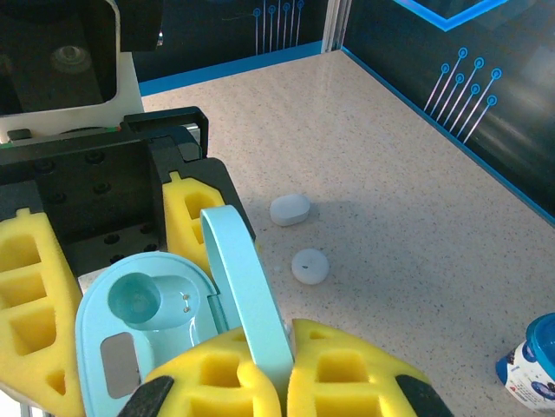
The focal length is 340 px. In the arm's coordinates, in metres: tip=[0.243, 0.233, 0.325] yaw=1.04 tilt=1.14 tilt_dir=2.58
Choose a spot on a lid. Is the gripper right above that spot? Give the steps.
Lid: pixel (247, 291)
Spot straight below the gripper: (283, 338)
Gap right in the image ≈ -0.010 m
Gap up in the image ≈ 0.001 m
Image right, in the arm's axes = (cos(yaw), sin(yaw)) = (cos(1.04), sin(1.04)) = (0.506, 0.862)
Image up, in the arm's axes = (-sin(yaw), cos(yaw)) = (-0.862, 0.506)
Move = gap right · image right + gap up · image up = -0.010 · (0.506, 0.862) + 0.001 · (-0.862, 0.506) = (-0.006, -0.008) m
Target = tip + move = (0.243, 0.233) + (-0.006, -0.008) = (0.237, 0.225) m
Length of the move = √((-0.006)² + (-0.008)²) = 0.010 m
Lined up (within 0.02 m)? 0.010 < 0.02, so yes
